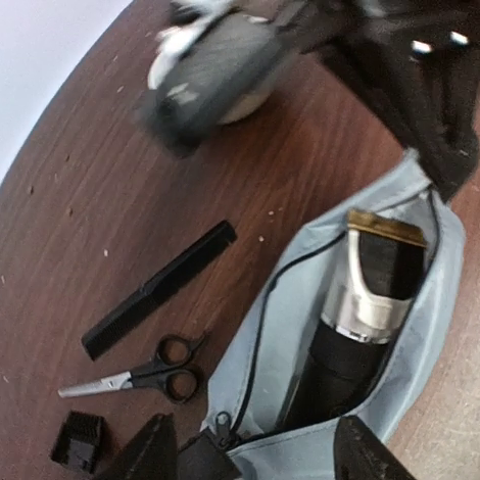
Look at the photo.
The remaining forward travel before the fingers are even with the grey zip pouch at (257, 372) is 2.4 in.
The up/down move of the end effector in its own frame that lines it up with the gold-toothed blade at (367, 222) is 1.5 in up.
In the gripper's forward direction, the gap from the tips to the gold-toothed blade at (367, 222) measures 3.3 in.
For the fingers to line up with the gold-toothed blade at (367, 222), the hand should shift 2.0 in to the right.
